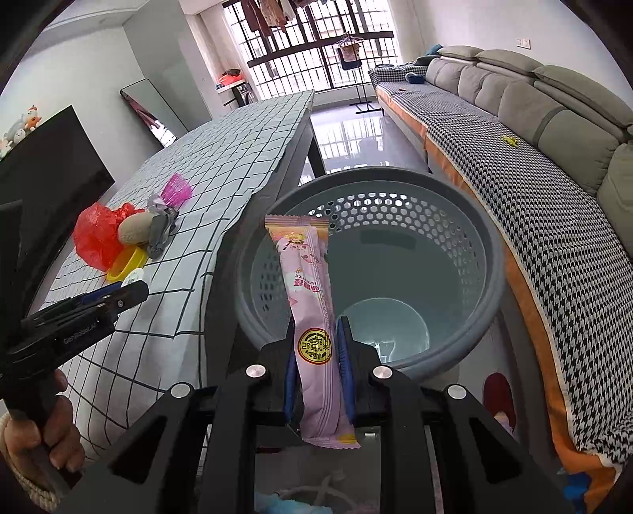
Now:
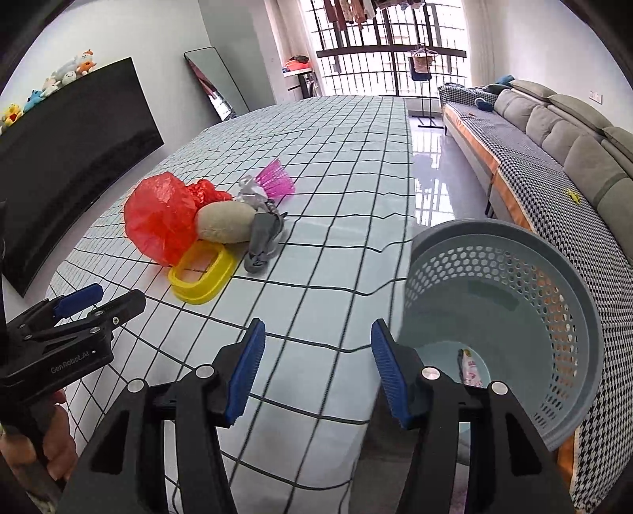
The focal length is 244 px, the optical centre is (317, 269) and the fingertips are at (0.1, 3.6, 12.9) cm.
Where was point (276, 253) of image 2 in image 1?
[169, 242]
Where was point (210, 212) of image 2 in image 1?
[124, 223]
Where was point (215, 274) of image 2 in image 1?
[130, 266]
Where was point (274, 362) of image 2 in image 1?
[155, 310]
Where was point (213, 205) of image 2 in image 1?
[127, 219]
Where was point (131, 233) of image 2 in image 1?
[80, 252]
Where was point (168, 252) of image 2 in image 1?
[104, 260]
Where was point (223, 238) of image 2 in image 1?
[133, 239]
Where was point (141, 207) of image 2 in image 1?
[82, 232]
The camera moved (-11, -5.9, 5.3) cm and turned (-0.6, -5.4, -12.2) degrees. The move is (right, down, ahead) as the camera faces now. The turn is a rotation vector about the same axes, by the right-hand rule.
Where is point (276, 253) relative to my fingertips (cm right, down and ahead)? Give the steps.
Same point in image 1: (169, 242)
Lens distortion: too large to triangulate
Depth ~ 23.0 cm
Right of the camera = (x - centre x) * depth / focal length = (276 - 317) * 23.0 / 244 = -3.9 cm
Down from the camera = (y - centre y) * depth / focal length = (253 - 269) * 23.0 / 244 = -1.5 cm
From the fingertips = (right, down, depth) - fingertips = (-3.9, -1.5, 23.0) - (0.1, 3.6, 12.9) = (-4.0, -5.1, 10.1) cm
Is that point where the fingertips would close? no
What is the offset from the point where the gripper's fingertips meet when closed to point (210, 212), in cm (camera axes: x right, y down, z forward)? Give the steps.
Same point in image 1: (124, 223)
Lens distortion: too large to triangulate
Depth ~ 21.0 cm
Right of the camera ~ -10.1 cm
Down from the camera ~ -5.4 cm
From the fingertips = (right, down, depth) - fingertips = (-10.1, -5.4, 21.0) - (0.1, 3.6, 12.9) = (-10.2, -9.0, 8.1) cm
Is that point where the fingertips would close? no
